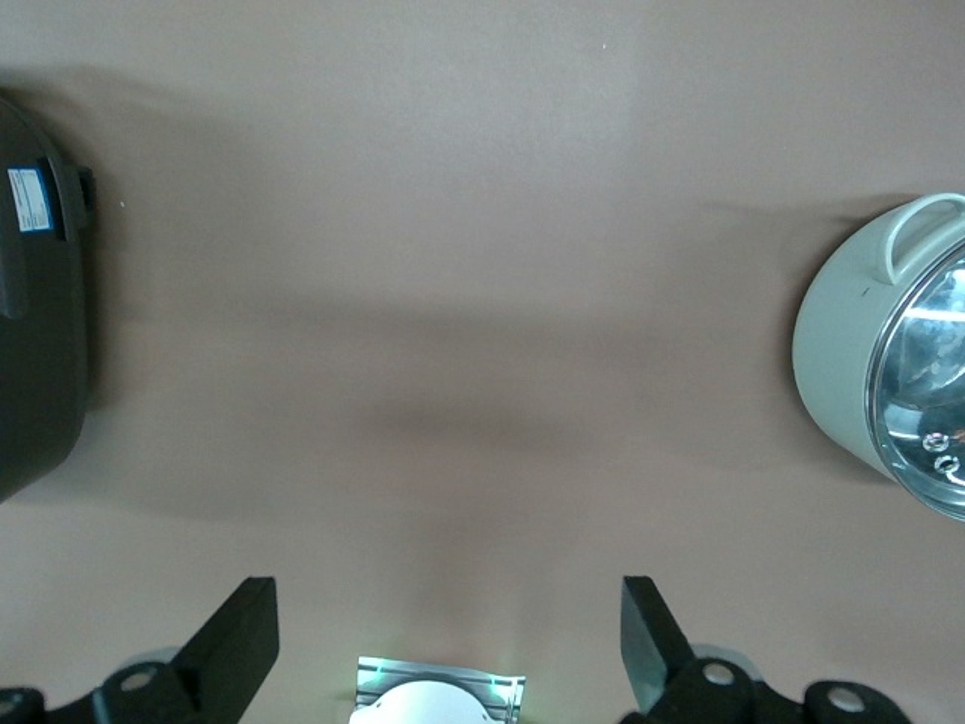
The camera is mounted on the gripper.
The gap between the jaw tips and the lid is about 44.9 cm.
